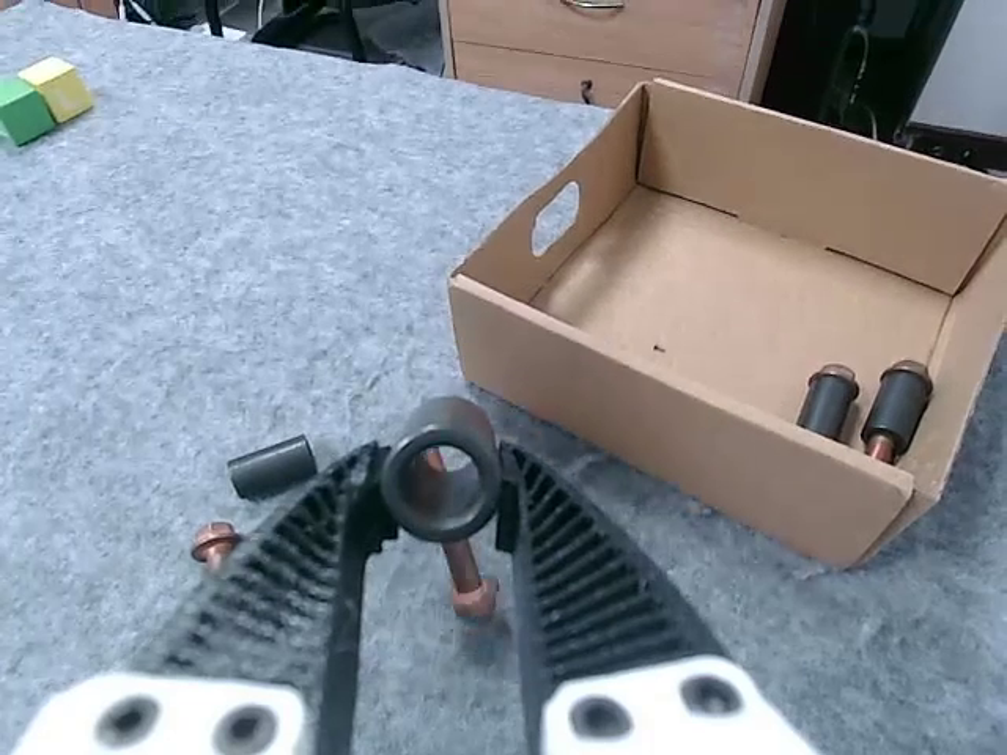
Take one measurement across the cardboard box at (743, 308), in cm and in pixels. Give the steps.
Actual span ≈ 20.0 cm
Opposite edges: (506, 220), (975, 394)
Span in the image = √((975 − 506)² + (394 − 220)²) = 500 px
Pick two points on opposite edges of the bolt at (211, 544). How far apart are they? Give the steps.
Actual span ≈ 1.9 cm
Opposite edges: (200, 561), (228, 523)
Span in the image = √((228 − 200)² + (561 − 523)²) = 47 px
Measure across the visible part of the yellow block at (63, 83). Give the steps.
Actual span ≈ 3.1 cm
Opposite edges: (44, 99), (76, 73)
Span in the image = √((76 − 44)² + (99 − 73)²) = 41 px
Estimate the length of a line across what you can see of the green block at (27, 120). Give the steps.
Actual span ≈ 4.1 cm
Opposite edges: (27, 84), (27, 142)
Span in the image = 142 − 84 = 58 px
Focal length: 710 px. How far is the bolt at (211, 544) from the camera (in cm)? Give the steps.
Depth = focal length × actual span ÷ span in the image = 710 × 1.9 ÷ 47 = 28.7 cm
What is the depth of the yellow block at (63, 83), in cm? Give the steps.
Depth = focal length × actual span ÷ span in the image = 710 × 3.1 ÷ 41 = 53.7 cm
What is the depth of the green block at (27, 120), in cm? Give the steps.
Depth = focal length × actual span ÷ span in the image = 710 × 4.1 ÷ 58 = 50.2 cm
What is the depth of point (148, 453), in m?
0.338
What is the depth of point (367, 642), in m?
0.273
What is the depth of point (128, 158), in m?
0.516
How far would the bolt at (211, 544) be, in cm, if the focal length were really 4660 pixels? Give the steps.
Depth = focal length × actual span ÷ span in the image = 4660 × 1.9 ÷ 47 = 188.4 cm
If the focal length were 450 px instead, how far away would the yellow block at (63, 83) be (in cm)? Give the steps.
Depth = focal length × actual span ÷ span in the image = 450 × 3.1 ÷ 41 = 34.0 cm
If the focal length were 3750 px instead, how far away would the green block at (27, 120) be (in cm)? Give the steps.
Depth = focal length × actual span ÷ span in the image = 3750 × 4.1 ÷ 58 = 265.1 cm
